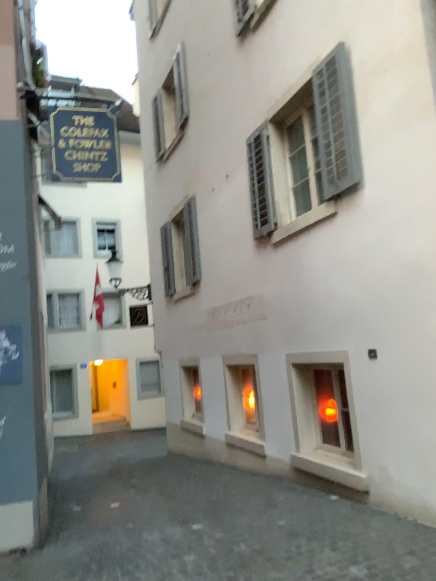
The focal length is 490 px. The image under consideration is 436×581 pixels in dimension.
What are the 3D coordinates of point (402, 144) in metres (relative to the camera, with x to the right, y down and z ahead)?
(1.51, -1.20, 4.02)

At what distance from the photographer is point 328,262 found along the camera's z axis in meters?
4.97

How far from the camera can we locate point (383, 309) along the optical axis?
4274 mm

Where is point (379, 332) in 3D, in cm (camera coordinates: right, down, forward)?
(143, 37, 436)

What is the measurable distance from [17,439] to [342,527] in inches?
111

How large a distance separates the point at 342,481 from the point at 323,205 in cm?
278

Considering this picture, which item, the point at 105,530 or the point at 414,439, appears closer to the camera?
the point at 414,439

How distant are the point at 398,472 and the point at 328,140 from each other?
3.13 meters

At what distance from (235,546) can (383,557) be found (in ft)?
3.90

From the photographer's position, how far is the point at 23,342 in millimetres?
4336

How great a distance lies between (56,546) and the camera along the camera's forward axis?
4.18 m

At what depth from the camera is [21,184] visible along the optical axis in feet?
15.0

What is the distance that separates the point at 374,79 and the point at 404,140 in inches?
27.9

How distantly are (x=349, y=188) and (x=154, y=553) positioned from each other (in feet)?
11.7

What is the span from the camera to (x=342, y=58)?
4620 mm

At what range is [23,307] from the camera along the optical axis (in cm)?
435

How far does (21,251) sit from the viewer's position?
14.5ft

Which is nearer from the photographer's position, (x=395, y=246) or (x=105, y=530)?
(x=395, y=246)

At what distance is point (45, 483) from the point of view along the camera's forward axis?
174 inches

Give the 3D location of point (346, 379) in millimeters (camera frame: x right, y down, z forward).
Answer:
(1285, 884, 4902)
